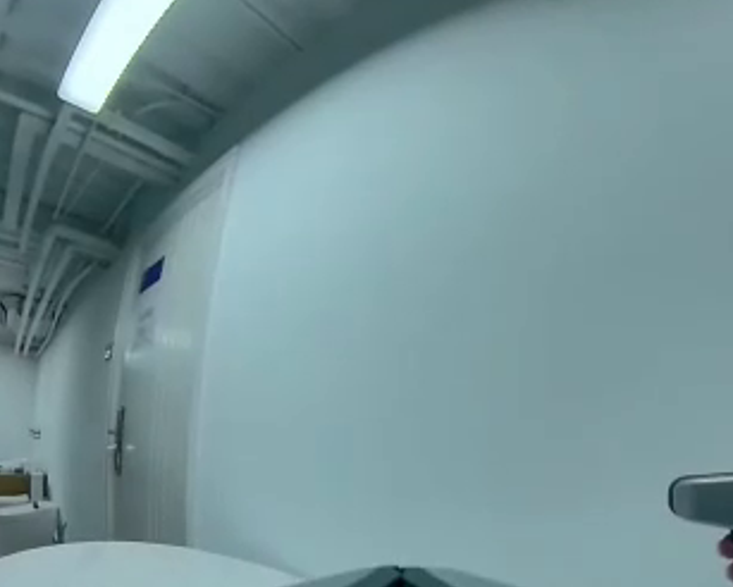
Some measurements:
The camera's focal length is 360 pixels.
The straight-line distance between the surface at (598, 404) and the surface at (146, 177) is 80.8 inches.
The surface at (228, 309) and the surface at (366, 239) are 20.1 inches apart.
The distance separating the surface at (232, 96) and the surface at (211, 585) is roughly 71.7 inches.
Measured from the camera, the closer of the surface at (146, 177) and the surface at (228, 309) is the surface at (228, 309).
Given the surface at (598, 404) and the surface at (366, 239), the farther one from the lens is the surface at (366, 239).
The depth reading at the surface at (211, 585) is 20.5 inches.
